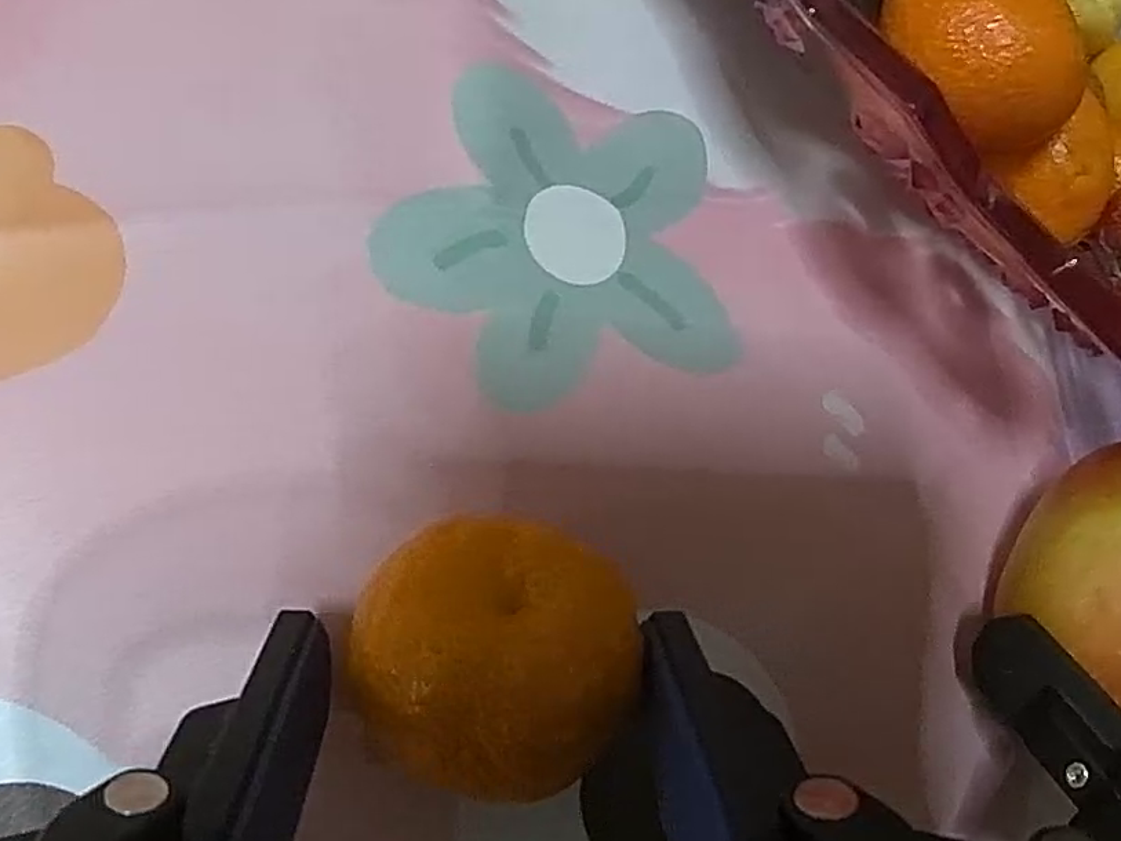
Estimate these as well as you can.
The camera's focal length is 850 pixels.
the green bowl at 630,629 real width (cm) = not in frame
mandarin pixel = 495,658
